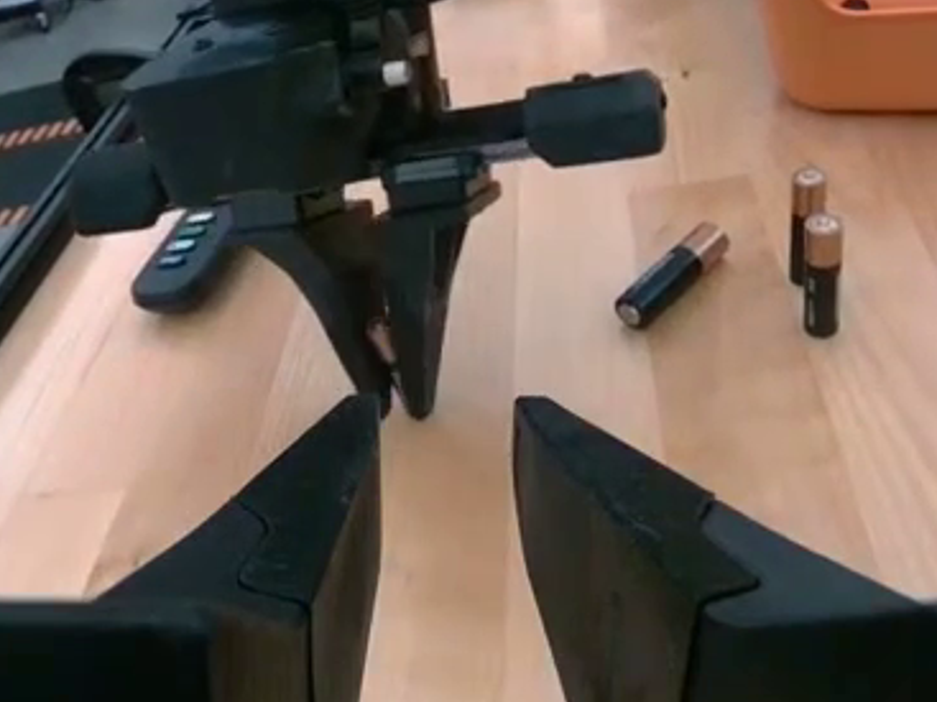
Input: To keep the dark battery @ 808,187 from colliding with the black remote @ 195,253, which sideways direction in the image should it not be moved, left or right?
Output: Left
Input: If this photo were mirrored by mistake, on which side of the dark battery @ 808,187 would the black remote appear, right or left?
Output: Right
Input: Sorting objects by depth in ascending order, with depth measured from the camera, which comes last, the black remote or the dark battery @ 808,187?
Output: The black remote
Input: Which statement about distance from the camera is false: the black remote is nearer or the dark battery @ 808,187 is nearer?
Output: The black remote is nearer
